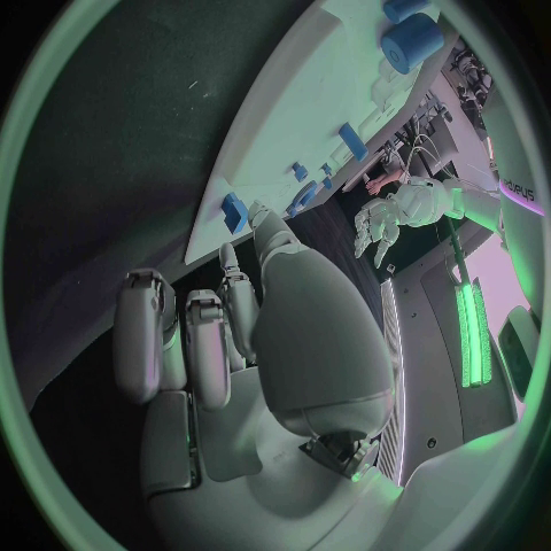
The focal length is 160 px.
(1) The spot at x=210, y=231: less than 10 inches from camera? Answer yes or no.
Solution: Yes
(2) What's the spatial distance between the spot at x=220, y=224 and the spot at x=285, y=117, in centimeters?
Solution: Around 12 centimeters, point to point.
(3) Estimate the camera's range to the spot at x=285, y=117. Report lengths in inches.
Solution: Estimated at 3 inches.
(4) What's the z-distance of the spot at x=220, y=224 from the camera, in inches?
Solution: About 7 inches.
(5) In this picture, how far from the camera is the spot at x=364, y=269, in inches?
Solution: 78 inches from the camera.
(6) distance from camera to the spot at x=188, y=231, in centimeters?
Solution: Depth: 14 centimeters.
